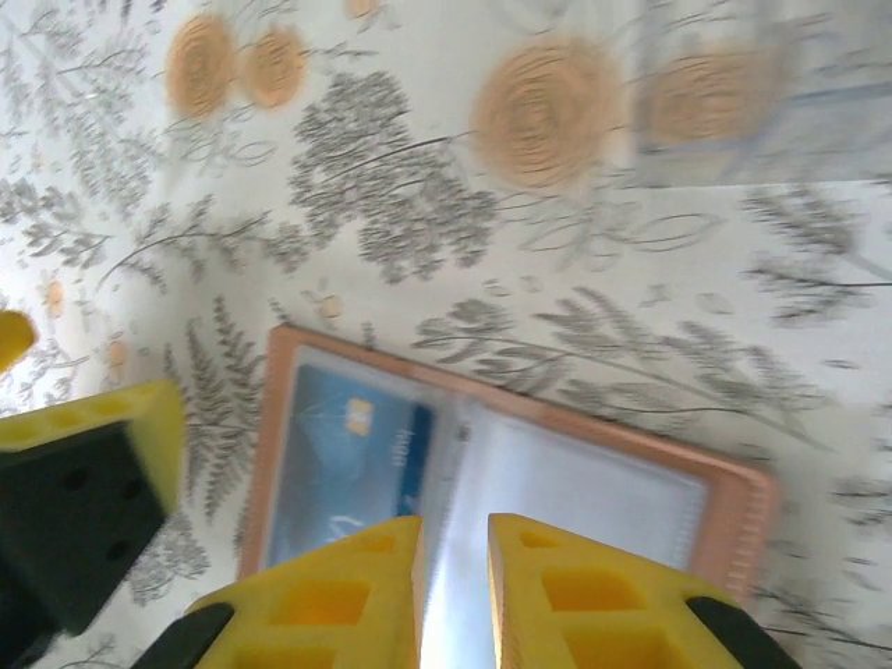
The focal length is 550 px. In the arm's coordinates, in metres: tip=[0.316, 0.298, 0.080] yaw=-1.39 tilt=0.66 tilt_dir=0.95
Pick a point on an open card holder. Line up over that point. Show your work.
Open card holder: at (751, 509)
Spot straight below the gripper: (566, 464)
Error right in the image ~ 0.045 m
Error up in the image ~ -0.007 m
Image right, in the arm's axes = (cos(yaw), sin(yaw)) = (cos(-1.39), sin(-1.39)) = (0.180, -0.984)
Image up, in the arm's axes = (-sin(yaw), cos(yaw)) = (0.984, 0.180)
Move = error right * image right + error up * image up = 0.045 * (0.180, -0.984) + (-0.007) * (0.984, 0.180) = (0.001, -0.046) m
New position = tip + move = (0.316, 0.298) + (0.001, -0.046) = (0.317, 0.252) m
Distance to move = sqrt(0.001**2 + (-0.046)**2) = 0.046 m
Lined up before moving (within 0.02 m)? 0.046 >= 0.02, so no
